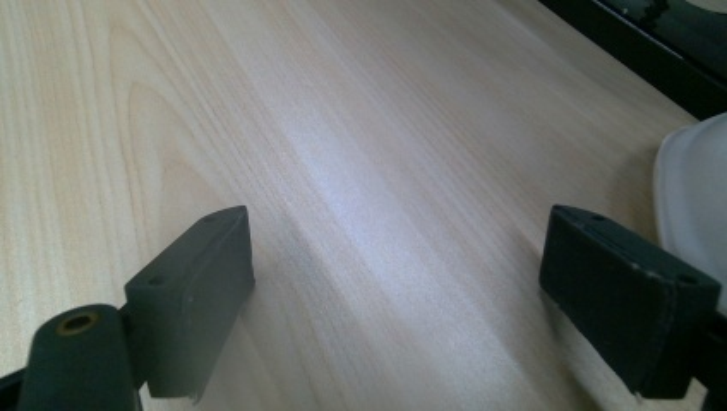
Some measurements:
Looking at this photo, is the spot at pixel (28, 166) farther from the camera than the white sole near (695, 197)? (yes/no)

yes

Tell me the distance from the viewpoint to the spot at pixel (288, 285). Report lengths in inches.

roughly 4.0 inches

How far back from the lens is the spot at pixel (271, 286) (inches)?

roughly 4.0 inches

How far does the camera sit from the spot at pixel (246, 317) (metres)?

roughly 0.098 metres

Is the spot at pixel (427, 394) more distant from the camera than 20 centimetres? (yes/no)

no

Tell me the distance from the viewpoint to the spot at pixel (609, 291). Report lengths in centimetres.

roughly 6.9 centimetres

